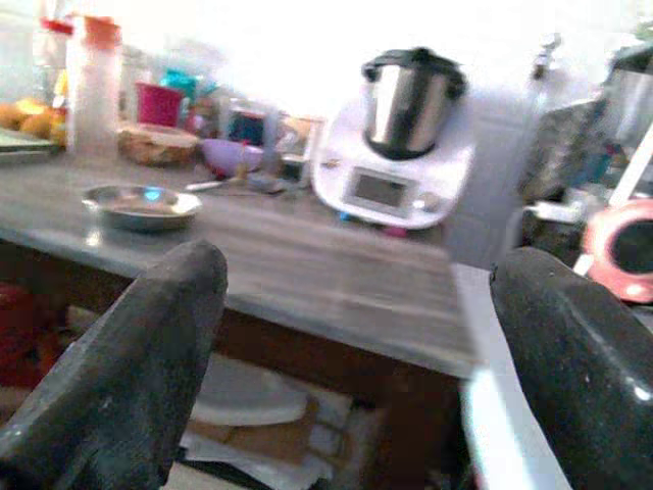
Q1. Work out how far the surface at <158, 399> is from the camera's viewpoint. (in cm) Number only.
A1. 6.5

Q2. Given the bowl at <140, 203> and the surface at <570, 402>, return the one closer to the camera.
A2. surface at <570, 402>

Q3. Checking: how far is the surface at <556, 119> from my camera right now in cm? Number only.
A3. 84.9

